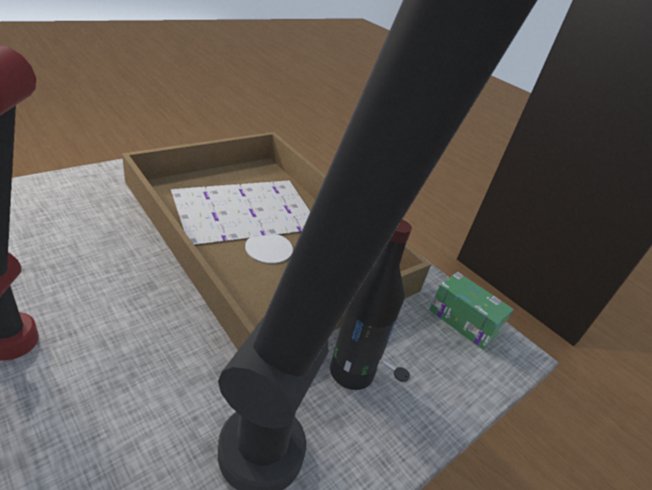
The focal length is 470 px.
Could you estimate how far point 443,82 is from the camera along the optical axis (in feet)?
0.887

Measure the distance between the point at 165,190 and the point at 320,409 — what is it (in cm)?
64.9

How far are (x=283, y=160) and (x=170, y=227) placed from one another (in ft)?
1.444

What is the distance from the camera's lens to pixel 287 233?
104.3cm

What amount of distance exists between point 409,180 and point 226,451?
459 mm

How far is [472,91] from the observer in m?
0.282

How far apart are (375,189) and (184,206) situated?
2.653ft

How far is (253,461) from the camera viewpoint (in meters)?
0.592

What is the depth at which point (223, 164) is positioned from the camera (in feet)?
4.003

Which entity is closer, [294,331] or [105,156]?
[294,331]

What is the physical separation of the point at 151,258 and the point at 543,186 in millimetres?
1665

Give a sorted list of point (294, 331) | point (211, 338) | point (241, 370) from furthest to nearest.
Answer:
1. point (211, 338)
2. point (241, 370)
3. point (294, 331)

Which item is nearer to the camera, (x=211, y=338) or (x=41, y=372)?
(x=41, y=372)

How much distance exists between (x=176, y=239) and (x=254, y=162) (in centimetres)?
44.6

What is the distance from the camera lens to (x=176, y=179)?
44.78 inches

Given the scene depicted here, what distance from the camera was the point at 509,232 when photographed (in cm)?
215.6

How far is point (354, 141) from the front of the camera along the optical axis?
0.318 m

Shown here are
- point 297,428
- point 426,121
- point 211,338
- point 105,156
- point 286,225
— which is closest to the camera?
point 426,121

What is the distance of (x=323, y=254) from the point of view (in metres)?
0.370

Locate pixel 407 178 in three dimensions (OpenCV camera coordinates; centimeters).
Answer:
(5.5, -4.5, 31.7)

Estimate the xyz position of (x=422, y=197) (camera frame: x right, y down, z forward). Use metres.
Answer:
(0.592, -0.295, 2.893)

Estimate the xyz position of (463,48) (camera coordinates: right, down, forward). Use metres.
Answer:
(0.075, -0.107, 0.258)

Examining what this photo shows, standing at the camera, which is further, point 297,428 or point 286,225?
point 286,225
